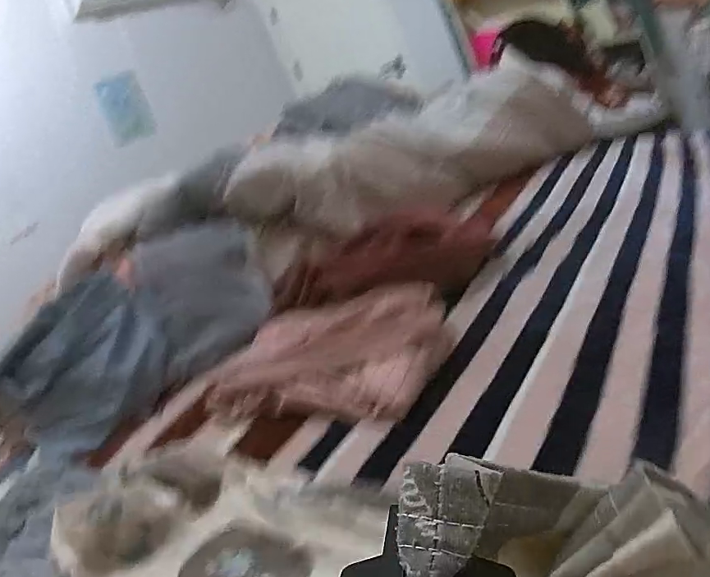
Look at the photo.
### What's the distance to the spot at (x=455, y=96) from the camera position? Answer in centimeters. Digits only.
105.3

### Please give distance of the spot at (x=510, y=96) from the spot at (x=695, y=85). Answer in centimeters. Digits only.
200.9

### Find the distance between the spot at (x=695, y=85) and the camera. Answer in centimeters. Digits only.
216.3

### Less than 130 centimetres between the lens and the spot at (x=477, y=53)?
No

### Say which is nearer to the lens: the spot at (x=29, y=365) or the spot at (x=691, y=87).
spot at (x=29, y=365)

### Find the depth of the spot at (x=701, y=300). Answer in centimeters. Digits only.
40.7

